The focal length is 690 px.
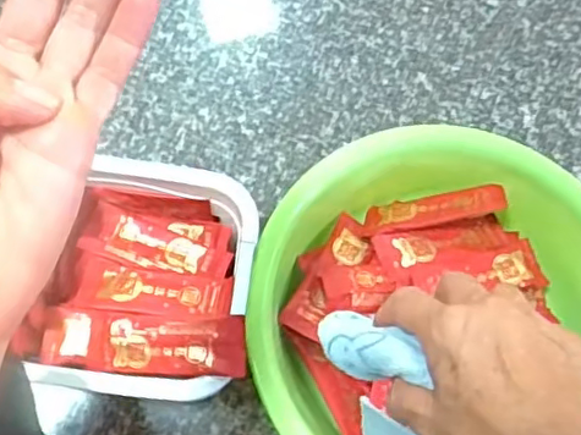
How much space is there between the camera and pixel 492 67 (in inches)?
29.52

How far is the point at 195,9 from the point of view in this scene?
75.0 centimetres

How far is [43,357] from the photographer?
0.57 m

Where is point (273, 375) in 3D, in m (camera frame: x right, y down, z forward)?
(-0.014, 0.131, 0.575)

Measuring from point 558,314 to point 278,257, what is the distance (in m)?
0.27

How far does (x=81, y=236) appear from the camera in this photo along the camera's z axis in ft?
2.02

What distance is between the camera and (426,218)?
2.120 feet

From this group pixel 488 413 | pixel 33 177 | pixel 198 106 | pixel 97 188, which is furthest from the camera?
pixel 198 106

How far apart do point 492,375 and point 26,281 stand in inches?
7.28

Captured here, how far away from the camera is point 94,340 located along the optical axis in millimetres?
575

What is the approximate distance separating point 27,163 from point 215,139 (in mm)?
487

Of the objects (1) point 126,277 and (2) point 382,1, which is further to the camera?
(2) point 382,1

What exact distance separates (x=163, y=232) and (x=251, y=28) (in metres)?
0.26

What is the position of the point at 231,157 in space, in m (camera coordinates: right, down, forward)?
(-0.060, -0.062, 0.711)

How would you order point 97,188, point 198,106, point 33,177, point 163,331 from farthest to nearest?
point 198,106 > point 97,188 > point 163,331 > point 33,177

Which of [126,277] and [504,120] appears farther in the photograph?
[504,120]

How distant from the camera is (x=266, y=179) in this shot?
708mm

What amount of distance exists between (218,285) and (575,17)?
1.625 feet

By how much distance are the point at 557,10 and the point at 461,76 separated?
136 mm

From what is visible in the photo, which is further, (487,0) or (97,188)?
(487,0)

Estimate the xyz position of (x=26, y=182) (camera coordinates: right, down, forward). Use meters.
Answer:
(-0.090, -0.012, 0.232)

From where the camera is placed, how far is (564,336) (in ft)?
1.00

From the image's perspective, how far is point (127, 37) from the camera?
0.793 feet
